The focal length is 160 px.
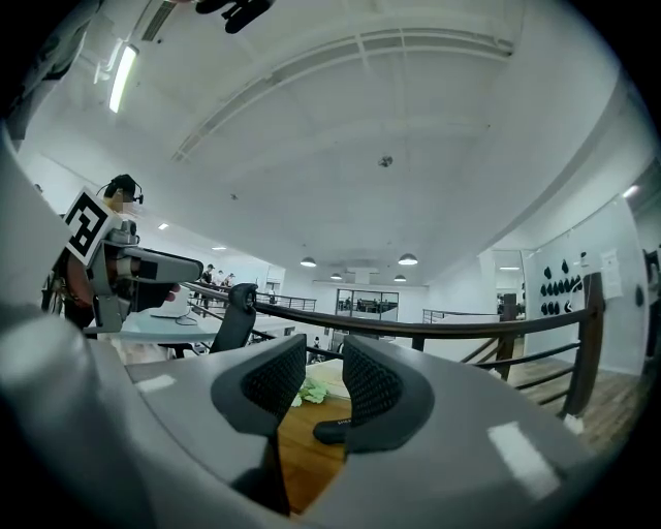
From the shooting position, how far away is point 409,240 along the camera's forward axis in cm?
440.5

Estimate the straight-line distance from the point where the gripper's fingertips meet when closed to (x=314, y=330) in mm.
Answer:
6328

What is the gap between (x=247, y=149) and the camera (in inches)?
90.77

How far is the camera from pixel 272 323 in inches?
189.67

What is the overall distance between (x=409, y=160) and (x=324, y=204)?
2009mm

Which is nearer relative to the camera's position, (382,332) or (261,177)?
(382,332)

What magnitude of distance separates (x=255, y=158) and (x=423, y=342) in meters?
3.504

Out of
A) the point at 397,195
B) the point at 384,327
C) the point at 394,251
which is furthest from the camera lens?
the point at 394,251

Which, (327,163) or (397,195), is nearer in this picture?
(327,163)

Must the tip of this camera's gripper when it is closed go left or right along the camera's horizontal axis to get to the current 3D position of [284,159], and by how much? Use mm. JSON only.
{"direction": "left", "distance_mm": 802}

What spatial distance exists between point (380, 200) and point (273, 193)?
96.13 inches

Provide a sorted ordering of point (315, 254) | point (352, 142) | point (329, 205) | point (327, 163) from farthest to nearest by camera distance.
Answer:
point (315, 254) → point (329, 205) → point (327, 163) → point (352, 142)

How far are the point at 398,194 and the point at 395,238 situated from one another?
1.659 metres

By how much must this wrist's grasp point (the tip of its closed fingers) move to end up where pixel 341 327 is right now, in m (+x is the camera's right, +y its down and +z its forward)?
(0.082, 0.338, 0.752)

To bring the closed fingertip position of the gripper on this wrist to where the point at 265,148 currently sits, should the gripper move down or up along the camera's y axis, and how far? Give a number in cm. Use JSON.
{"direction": "up", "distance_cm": 203.4}

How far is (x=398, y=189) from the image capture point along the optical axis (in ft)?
9.636

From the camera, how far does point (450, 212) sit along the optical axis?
9.631 ft

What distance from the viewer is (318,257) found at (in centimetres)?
604.5

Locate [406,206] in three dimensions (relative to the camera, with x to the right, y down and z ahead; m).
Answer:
(1.809, -1.236, 3.295)

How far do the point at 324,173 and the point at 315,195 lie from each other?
0.632 meters

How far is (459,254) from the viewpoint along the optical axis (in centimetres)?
292.4

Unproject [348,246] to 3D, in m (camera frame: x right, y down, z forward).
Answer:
(0.676, -0.437, 5.160)

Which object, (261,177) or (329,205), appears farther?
(329,205)

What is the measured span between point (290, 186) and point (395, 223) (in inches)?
108.19

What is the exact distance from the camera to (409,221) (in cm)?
374.1

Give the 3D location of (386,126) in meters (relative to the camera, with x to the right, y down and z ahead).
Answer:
(0.888, -2.019, 1.865)

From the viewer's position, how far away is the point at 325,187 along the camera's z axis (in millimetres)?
3116
